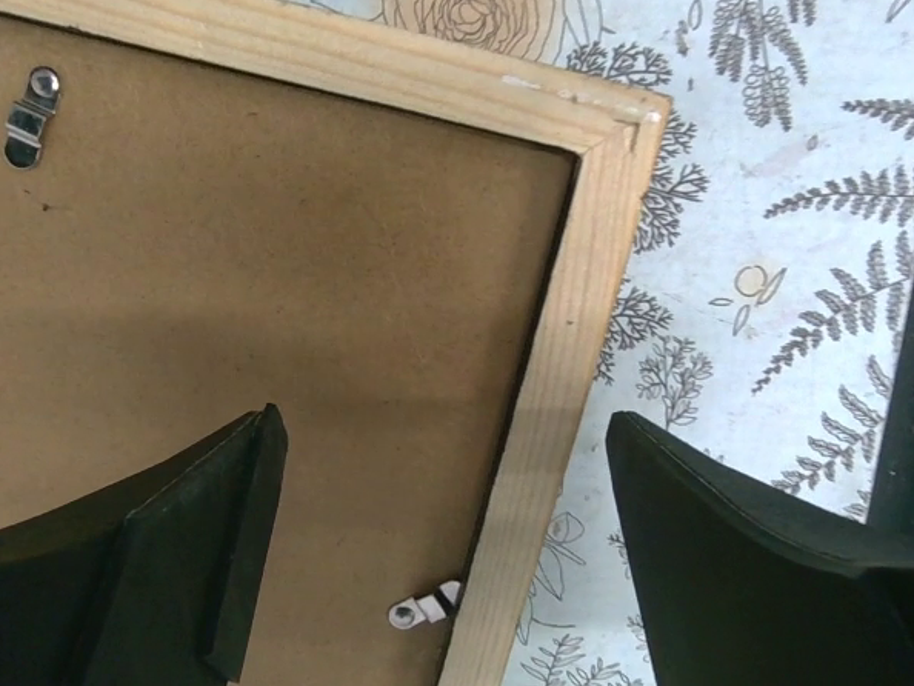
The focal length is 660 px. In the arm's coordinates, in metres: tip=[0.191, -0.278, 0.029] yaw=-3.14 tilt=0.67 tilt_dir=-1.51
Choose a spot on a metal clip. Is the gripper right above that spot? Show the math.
Metal clip: pixel (33, 113)
Where the gripper would land: (448, 408)
Error right in the image ≈ -0.090 m
Error up in the image ≈ 0.066 m
Image right, in the arm's axes = (cos(yaw), sin(yaw)) = (cos(-3.14), sin(-3.14)) = (-1.000, -0.002)
Image up, in the arm's axes = (-sin(yaw), cos(yaw)) = (0.002, -1.000)
Move = error right * image right + error up * image up = -0.090 * (-1.000, -0.002) + 0.066 * (0.002, -1.000) = (0.090, -0.066) m
Goal = tip + move = (0.191, -0.278) + (0.090, -0.066) = (0.281, -0.344) m
Length of the move = sqrt(0.090^2 + (-0.066)^2) = 0.112 m
Lined up (within 0.02 m)? 0.112 >= 0.02, so no
